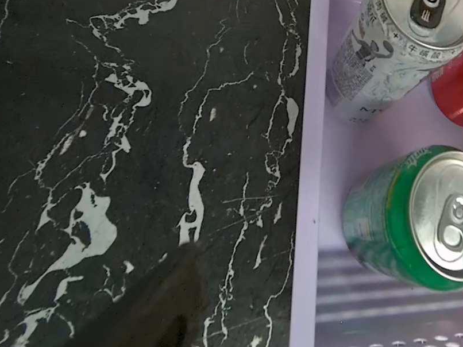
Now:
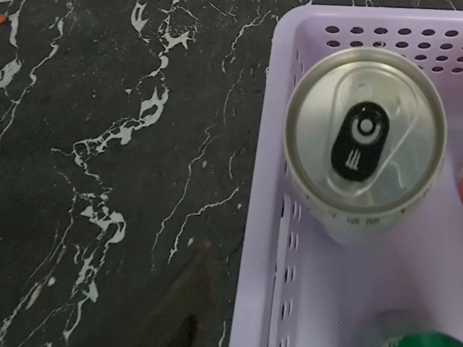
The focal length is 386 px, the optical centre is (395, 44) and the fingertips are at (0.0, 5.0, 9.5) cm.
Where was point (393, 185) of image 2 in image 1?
[447, 35]
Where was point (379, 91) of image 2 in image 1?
out of view
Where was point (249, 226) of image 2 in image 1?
[308, 81]
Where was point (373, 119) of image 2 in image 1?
out of view
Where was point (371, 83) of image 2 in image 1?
out of view
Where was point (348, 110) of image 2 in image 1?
out of view
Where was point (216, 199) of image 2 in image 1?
[234, 79]
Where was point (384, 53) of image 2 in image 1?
out of view
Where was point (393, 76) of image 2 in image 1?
out of view
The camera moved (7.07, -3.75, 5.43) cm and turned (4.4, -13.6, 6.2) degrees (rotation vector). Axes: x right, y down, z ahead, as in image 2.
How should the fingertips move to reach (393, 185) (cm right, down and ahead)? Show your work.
In image 1: (447, 35)
Lens distortion: small
Without the rotation = (447, 35) rotated by (-4.4, 13.6, -6.2) degrees = (545, 54)
Parallax in x = 545 - 393 = 152 px
Pixels from centre = 545 - 395 = 150 px
Depth = (focal length * move right - pixels from centre * move ahead) / parallax = (386 * 7.07 - 150 * 5.43) / 152 = (2729.02 - 814.5) / 152 = 1914.52 / 152 = 12.6 cm
Right of the camera: about 0.0 cm
Down from the camera: about 4.3 cm
Offset = (right, down, depth) - fingertips = (0.0, 4.3, 12.6) - (0.0, 5.0, 9.5) = (0.0, -0.7, 3.1) cm
Between the fingers? no
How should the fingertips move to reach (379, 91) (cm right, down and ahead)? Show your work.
In image 1: out of view, so can't triangulate
Estimated depth: about 13.6 cm
Right of the camera: about -0.6 cm
Down from the camera: about 1.5 cm
Offset = (right, down, depth) - fingertips = (-0.6, 1.5, 13.6) - (0.0, 5.0, 9.5) = (-0.6, -3.5, 4.1) cm
Between the fingers? no
